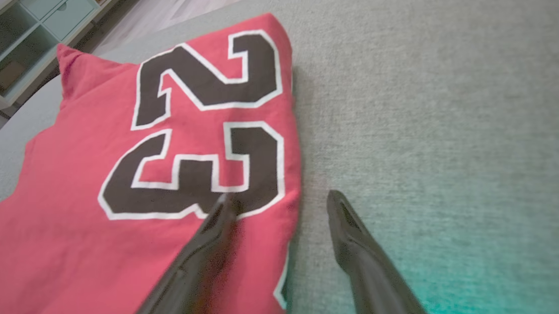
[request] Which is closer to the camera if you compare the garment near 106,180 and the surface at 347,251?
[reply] The surface at 347,251
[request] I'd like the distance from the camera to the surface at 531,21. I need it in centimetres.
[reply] Roughly 11.4cm
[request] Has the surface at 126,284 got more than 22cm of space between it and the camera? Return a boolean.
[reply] False
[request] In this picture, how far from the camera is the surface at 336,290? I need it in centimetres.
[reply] Roughly 8.1cm
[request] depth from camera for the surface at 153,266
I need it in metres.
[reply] Roughly 0.092m
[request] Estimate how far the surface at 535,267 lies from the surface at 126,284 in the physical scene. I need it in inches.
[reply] Roughly 5.4in
